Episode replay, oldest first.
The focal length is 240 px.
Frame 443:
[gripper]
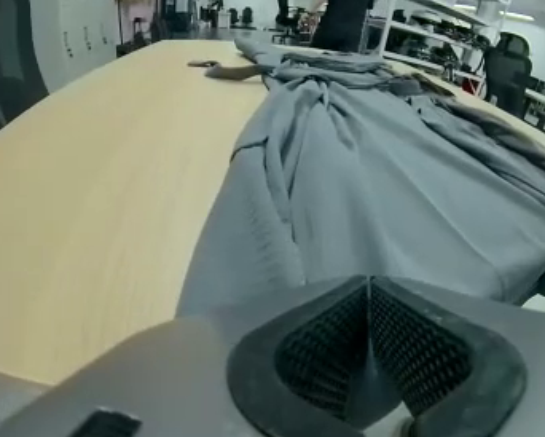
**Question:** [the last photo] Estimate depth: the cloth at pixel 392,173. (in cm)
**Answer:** 18.0 centimetres.

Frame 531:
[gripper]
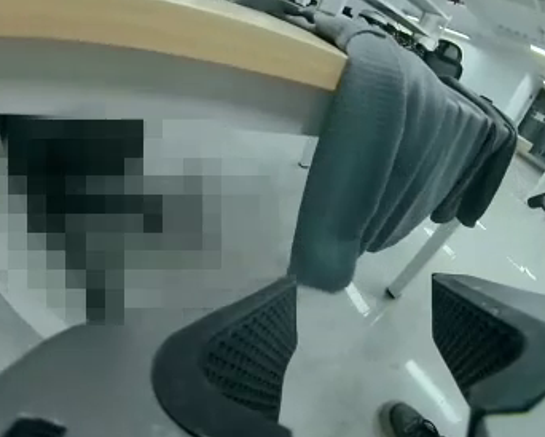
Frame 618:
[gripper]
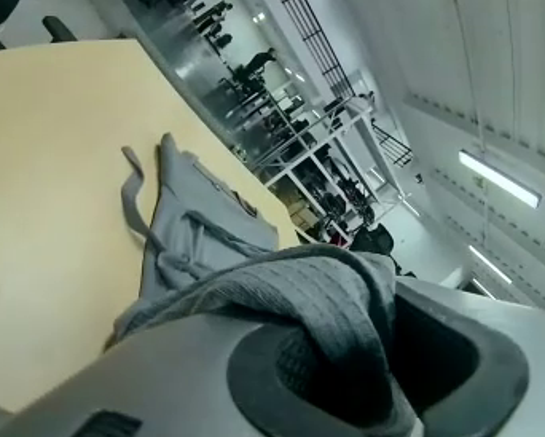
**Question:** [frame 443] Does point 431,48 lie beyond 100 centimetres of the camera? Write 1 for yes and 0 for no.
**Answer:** 1

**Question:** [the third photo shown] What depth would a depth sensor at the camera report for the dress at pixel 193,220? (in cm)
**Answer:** 51.7 centimetres.

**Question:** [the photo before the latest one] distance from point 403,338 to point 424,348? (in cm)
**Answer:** 9.1 centimetres.

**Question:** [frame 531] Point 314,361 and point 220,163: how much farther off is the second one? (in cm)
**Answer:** 57.1 centimetres.

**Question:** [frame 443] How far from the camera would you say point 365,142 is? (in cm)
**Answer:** 21.0 centimetres.

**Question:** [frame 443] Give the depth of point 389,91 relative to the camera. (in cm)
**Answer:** 37.1 centimetres.

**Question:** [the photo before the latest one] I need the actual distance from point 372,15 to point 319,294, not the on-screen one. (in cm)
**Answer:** 333.3 centimetres.

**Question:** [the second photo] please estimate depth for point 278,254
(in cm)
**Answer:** 95.5 centimetres.

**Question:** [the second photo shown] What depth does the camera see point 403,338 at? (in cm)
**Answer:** 78.3 centimetres.

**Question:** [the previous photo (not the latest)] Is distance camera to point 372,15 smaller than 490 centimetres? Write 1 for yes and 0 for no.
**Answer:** 1

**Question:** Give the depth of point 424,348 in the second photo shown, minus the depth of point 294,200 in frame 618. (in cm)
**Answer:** -252.9 centimetres.

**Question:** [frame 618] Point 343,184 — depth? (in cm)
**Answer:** 341.2 centimetres.

